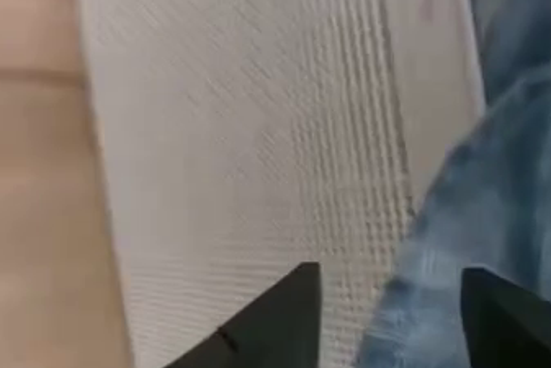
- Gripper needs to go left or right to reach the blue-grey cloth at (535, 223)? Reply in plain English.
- Confirmed: right.
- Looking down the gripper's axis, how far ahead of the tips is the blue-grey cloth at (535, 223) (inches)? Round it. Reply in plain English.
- Estimated 1 inch.
